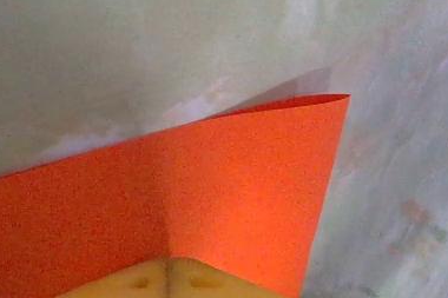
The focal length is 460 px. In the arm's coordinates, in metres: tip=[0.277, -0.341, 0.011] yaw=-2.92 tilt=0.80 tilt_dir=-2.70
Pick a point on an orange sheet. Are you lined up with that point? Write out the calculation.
Orange sheet: at (224, 191)
Spot straight below the gripper: (168, 253)
Error right in the image ≈ 0.014 m
Error up in the image ≈ 0.010 m
Image right, in the arm's axes = (cos(yaw), sin(yaw)) = (cos(-2.92), sin(-2.92)) = (-0.976, -0.220)
Image up, in the arm's axes = (-sin(yaw), cos(yaw)) = (0.220, -0.976)
Move = error right * image right + error up * image up = 0.014 * (-0.976, -0.220) + 0.010 * (0.220, -0.976) = (-0.011, -0.013) m
New position = tip + move = (0.277, -0.341) + (-0.011, -0.013) = (0.266, -0.354) m
Length of the move = sqrt((-0.011)^2 + (-0.013)^2) = 0.017 m
Lined up (within 0.02 m)? 0.017 < 0.02, so yes
